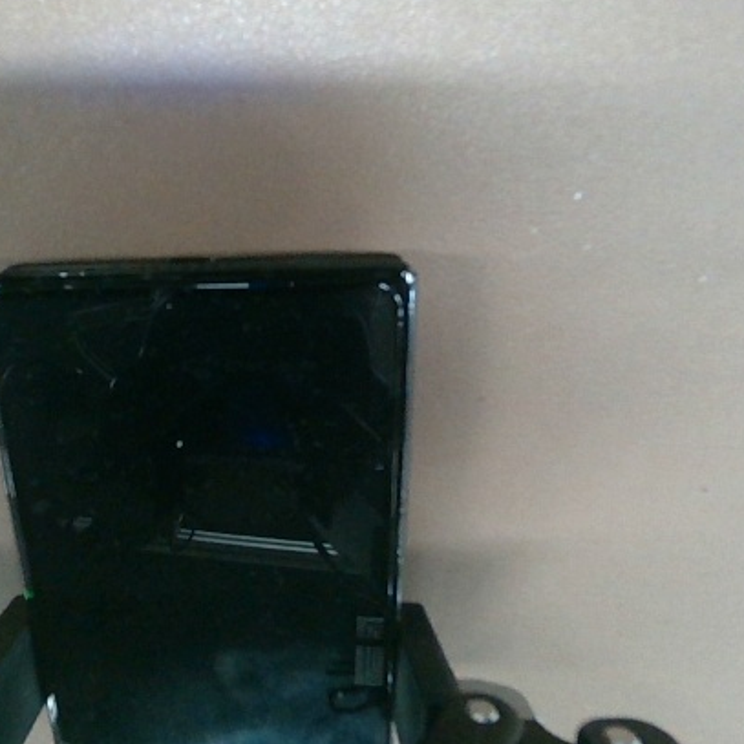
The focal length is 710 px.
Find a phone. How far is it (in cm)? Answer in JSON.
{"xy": [200, 412], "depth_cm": 11.2}
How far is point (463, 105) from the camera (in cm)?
11.2
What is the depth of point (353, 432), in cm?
11.1
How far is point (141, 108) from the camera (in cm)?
11.1
